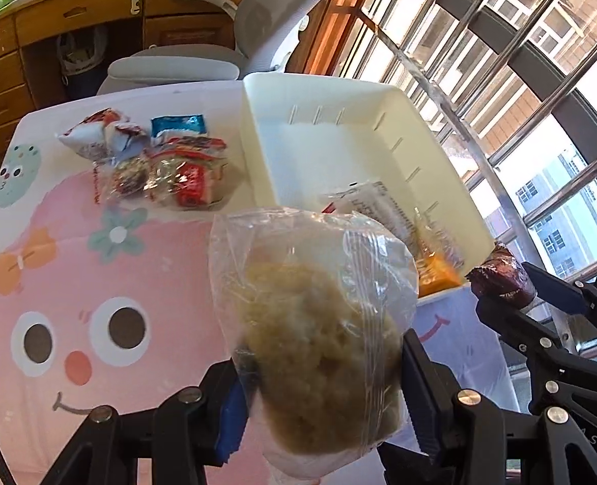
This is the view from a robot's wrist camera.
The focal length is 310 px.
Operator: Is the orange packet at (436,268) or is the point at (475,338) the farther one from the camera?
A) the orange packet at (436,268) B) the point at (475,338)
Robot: B)
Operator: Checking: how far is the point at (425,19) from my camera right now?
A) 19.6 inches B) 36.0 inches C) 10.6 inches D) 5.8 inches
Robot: A)
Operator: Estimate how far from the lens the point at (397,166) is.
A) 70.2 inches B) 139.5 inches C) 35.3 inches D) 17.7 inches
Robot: D)
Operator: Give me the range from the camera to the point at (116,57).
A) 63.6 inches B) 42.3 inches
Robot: B)
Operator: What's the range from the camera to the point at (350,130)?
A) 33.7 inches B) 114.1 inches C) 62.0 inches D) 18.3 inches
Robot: D)
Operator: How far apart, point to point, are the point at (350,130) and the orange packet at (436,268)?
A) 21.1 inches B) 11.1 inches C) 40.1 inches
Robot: B)
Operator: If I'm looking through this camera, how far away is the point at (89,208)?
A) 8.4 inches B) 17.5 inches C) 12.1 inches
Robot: C)
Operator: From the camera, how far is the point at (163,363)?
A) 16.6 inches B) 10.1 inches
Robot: B)
